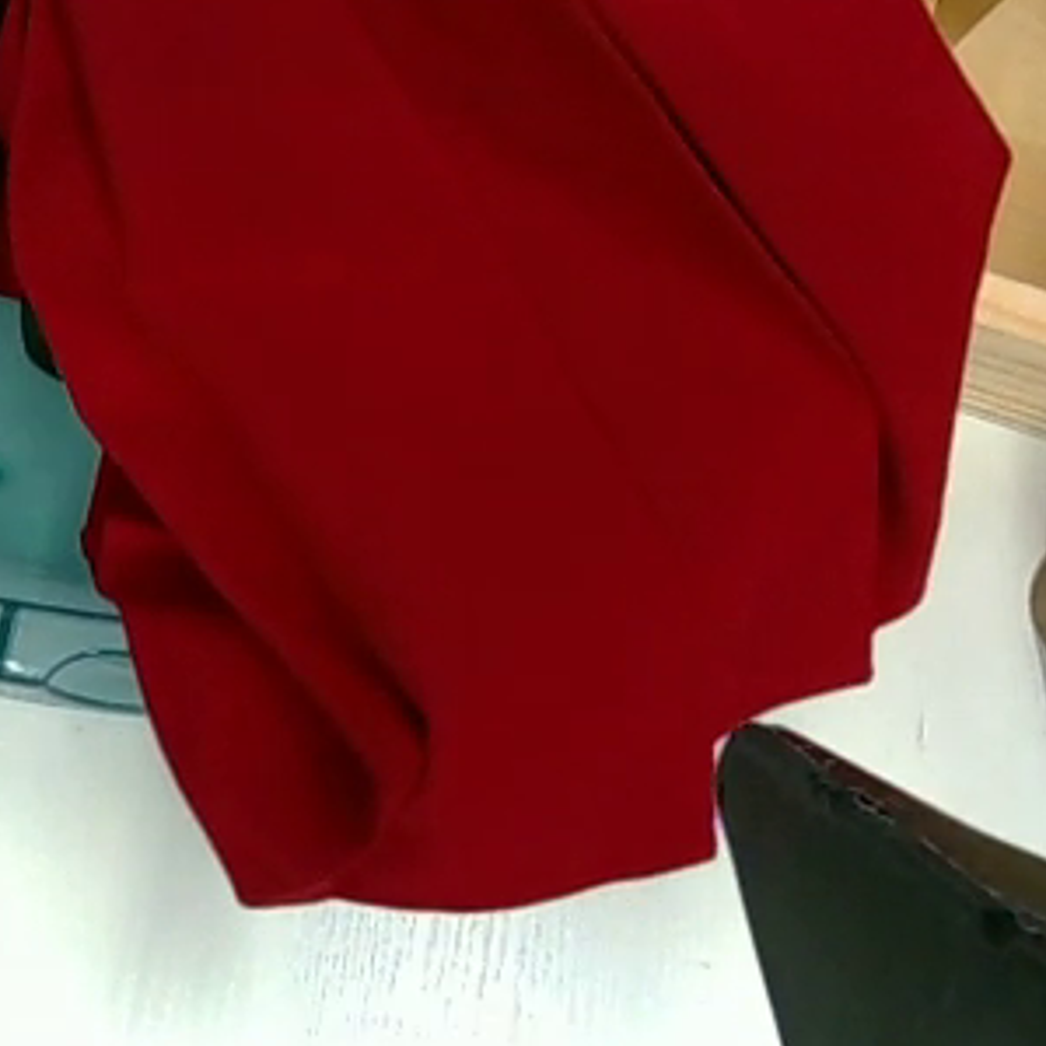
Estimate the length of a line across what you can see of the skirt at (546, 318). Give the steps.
True size: about 20.1 cm
Edges: (40, 318), (970, 318)
Apparent size = 970 - 40 = 930 px
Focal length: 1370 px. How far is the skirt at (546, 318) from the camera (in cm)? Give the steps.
Depth = focal length * true size / apparent size = 1370 * 20.1 / 930 = 29.6 cm
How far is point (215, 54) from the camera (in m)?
0.27
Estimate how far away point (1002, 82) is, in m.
0.43
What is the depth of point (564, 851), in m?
0.28
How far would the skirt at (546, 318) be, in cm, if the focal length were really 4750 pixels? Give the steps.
Depth = focal length * true size / apparent size = 4750 * 20.1 / 930 = 102.7 cm
